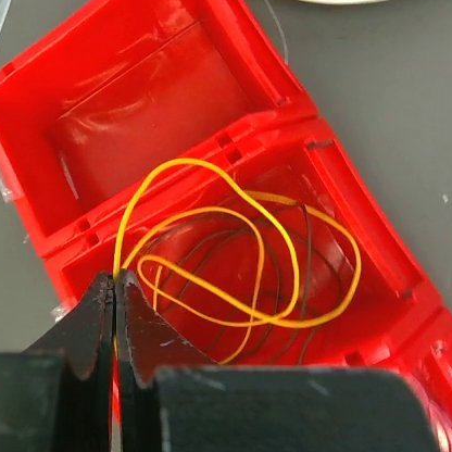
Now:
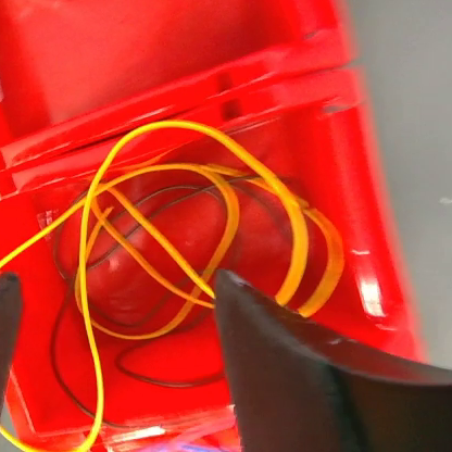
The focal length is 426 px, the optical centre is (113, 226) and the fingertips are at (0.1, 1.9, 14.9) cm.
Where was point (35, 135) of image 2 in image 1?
[107, 202]
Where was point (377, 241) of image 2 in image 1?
[382, 234]
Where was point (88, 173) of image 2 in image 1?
[146, 219]
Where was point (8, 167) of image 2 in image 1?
[92, 227]
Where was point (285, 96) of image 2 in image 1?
[269, 140]
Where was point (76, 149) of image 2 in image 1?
[135, 205]
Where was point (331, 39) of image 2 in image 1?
[296, 103]
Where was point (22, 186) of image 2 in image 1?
[103, 238]
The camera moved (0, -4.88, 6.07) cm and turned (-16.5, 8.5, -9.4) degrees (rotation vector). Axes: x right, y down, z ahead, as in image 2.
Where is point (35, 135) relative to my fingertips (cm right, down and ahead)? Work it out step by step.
Match in image 1: (107, 202)
Lens distortion: small
With the camera's turn undone = (107, 202) rotated by (16.5, -8.5, 9.4) degrees = (56, 66)
Parallax in y = 66 - 135 = -69 px
Pixels from centre = 66 - 226 = -160 px
Depth = (focal length * move down - pixels from centre * move ahead) / parallax = (426 * (-4.88) - (-160) * 6.07) / (-69) = (-2078.88 - (-971.2)) / (-69) = -1107.68 / (-69) = 16.1 cm
Right of the camera = (x - centre x) * depth / focal length = (35 - 113) * 16.1 / 426 = -2.9 cm
Down from the camera = (y - centre y) * depth / focal length = (135 - 226) * 16.1 / 426 = -3.4 cm
Offset = (right, down, depth) - fingertips = (-2.9, -3.4, 16.1) - (0.1, 1.9, 14.9) = (-3.0, -5.3, 1.2) cm
Would the fingertips close on that exact spot? no
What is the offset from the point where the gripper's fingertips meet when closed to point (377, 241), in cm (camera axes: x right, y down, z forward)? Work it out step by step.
Match in image 1: (382, 234)
Lens distortion: small
With the camera's turn undone = (382, 234) rotated by (16.5, -8.5, 9.4) degrees = (310, 150)
Parallax in y = 150 - 241 = -91 px
Pixels from centre = 150 - 226 = -76 px
Depth = (focal length * move down - pixels from centre * move ahead) / parallax = (426 * (-4.88) - (-76) * 6.07) / (-91) = (-2078.88 - (-461.32)) / (-91) = -1617.56 / (-91) = 17.8 cm
Right of the camera: about 11.2 cm
Down from the camera: about 0.6 cm
Offset = (right, down, depth) - fingertips = (11.2, 0.6, 17.8) - (0.1, 1.9, 14.9) = (11.1, -1.3, 2.9) cm
Would the fingertips close on that exact spot? no
